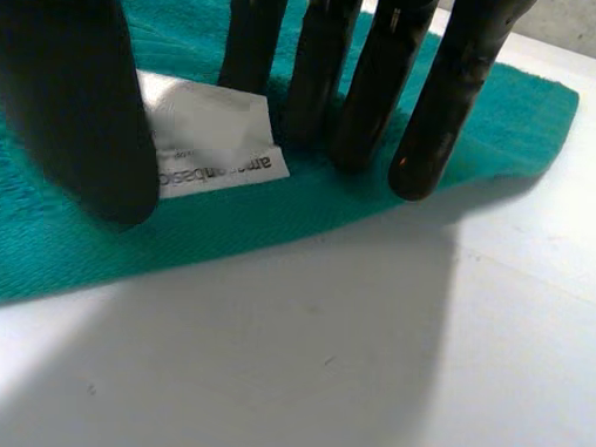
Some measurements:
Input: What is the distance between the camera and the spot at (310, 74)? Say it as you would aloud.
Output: fifteen centimetres
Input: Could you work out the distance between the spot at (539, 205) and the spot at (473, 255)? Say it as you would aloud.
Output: six centimetres
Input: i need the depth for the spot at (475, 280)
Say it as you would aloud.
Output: fourteen centimetres
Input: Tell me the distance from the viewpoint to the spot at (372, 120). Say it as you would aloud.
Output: fourteen centimetres
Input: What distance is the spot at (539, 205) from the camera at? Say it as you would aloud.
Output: eighteen centimetres
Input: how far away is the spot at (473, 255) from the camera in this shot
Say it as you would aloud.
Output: fifteen centimetres
